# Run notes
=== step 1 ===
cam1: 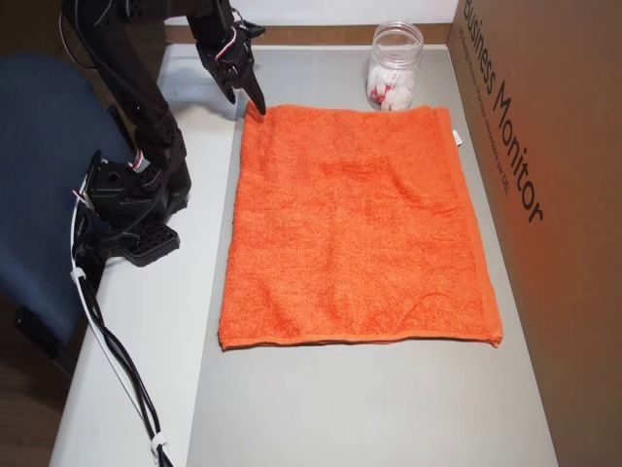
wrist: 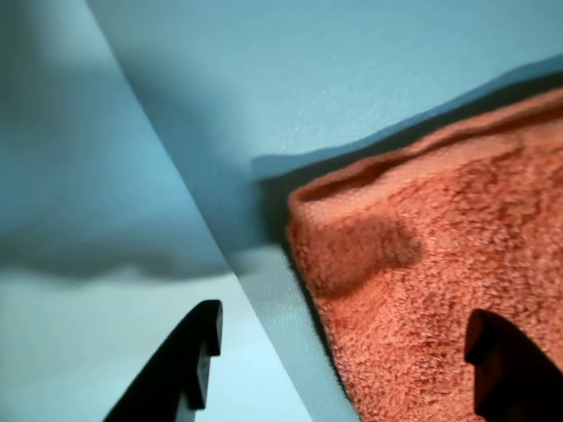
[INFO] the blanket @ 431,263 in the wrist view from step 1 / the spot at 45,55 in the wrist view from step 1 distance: 157mm
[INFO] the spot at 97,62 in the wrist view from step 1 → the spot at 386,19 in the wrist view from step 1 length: 86mm
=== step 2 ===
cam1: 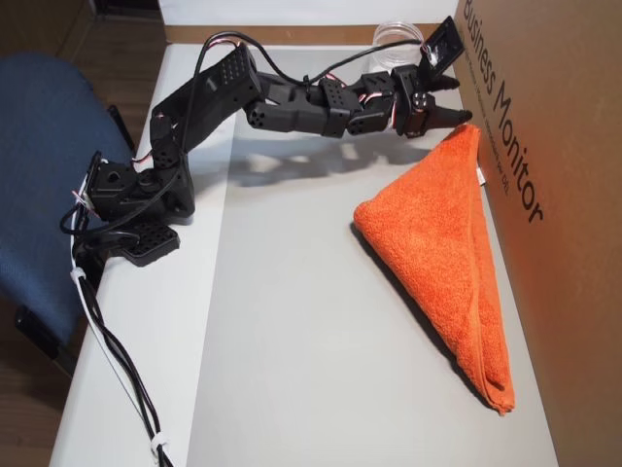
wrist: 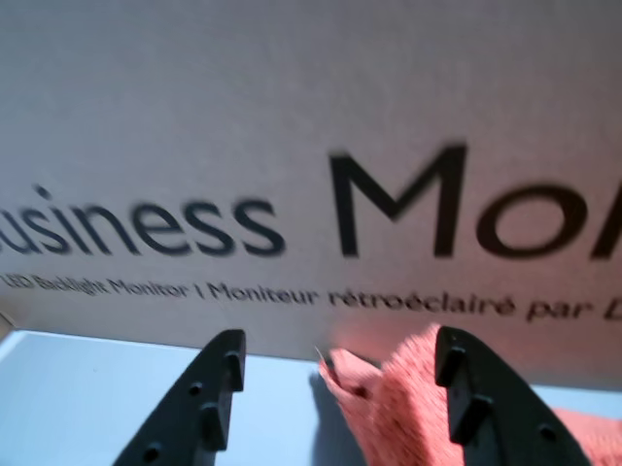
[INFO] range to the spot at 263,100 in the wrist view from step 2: 136mm
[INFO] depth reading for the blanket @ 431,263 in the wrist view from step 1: 129mm
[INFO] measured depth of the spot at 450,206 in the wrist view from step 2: 152mm
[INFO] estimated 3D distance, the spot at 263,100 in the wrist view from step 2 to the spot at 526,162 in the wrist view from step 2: 106mm
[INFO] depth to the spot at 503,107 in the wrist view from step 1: 101mm
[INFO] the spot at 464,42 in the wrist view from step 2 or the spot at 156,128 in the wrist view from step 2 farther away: The spot at 156,128 in the wrist view from step 2
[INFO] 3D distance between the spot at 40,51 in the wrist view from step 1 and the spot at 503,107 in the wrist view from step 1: 148mm
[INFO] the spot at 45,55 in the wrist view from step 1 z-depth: 92mm
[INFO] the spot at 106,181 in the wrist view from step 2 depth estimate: 181mm
